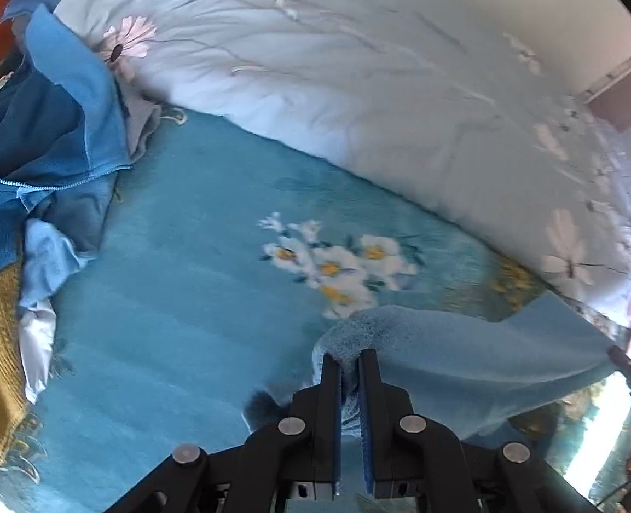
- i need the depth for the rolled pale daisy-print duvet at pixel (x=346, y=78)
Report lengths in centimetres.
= 50.2
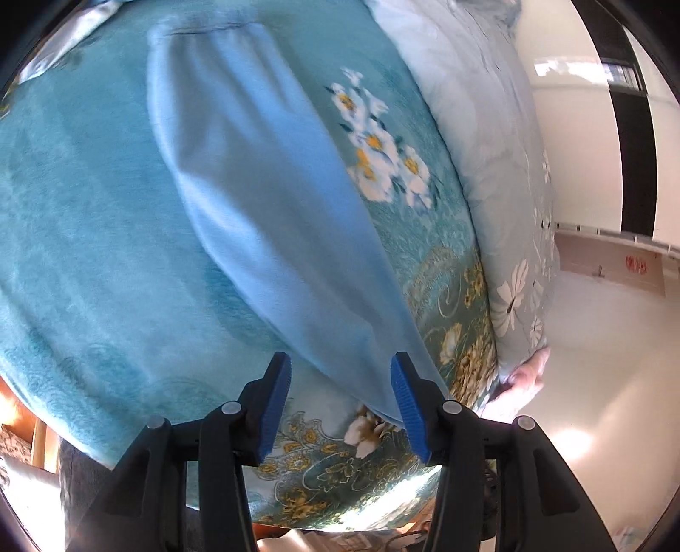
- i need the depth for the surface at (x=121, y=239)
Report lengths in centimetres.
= 15.4
